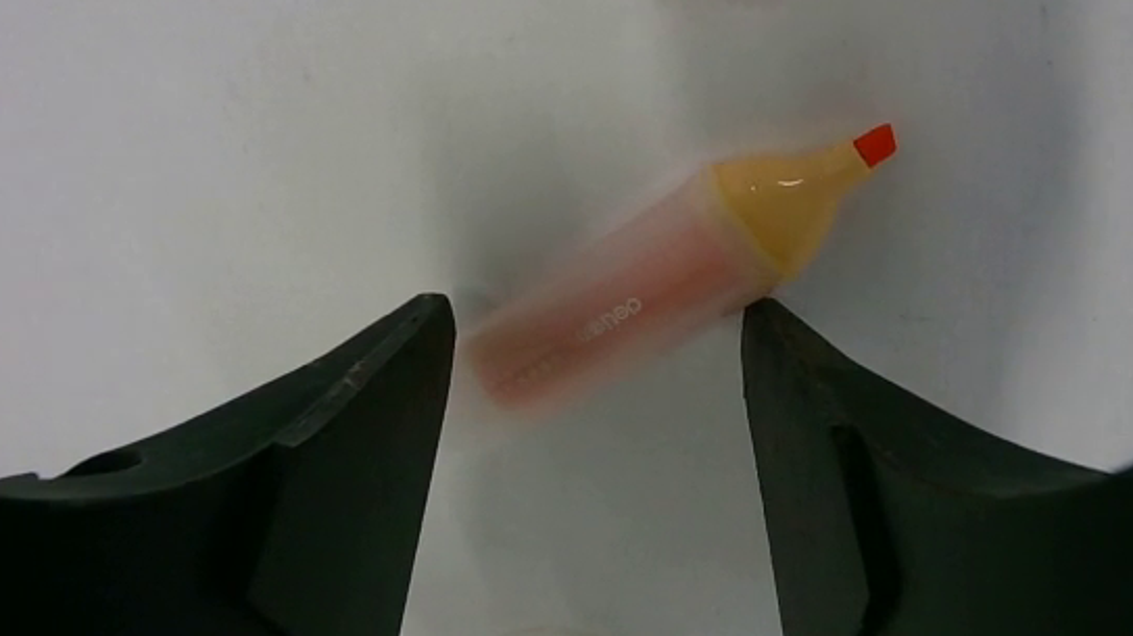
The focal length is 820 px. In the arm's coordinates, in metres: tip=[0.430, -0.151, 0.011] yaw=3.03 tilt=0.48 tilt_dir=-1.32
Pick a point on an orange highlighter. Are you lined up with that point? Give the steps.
Orange highlighter: pixel (748, 224)
Going straight down, the gripper lands at: (593, 315)
Offset right in the picture ≈ 0.027 m
Offset up in the picture ≈ 0.023 m
Picture right, in the arm's axes = (cos(yaw), sin(yaw)) = (cos(3.03), sin(3.03)) = (-0.994, 0.111)
Picture up, in the arm's axes = (-sin(yaw), cos(yaw)) = (-0.111, -0.994)
Move = offset right × picture right + offset up × picture up = 0.027 × (-0.994, 0.111) + 0.023 × (-0.111, -0.994) = (-0.029, -0.020) m
New position = tip + move = (0.430, -0.151) + (-0.029, -0.020) = (0.401, -0.171) m
Length of the move = √((-0.029)² + (-0.020)²) = 0.035 m
Lined up (within 0.02 m)? 0.035 ≥ 0.02, so no
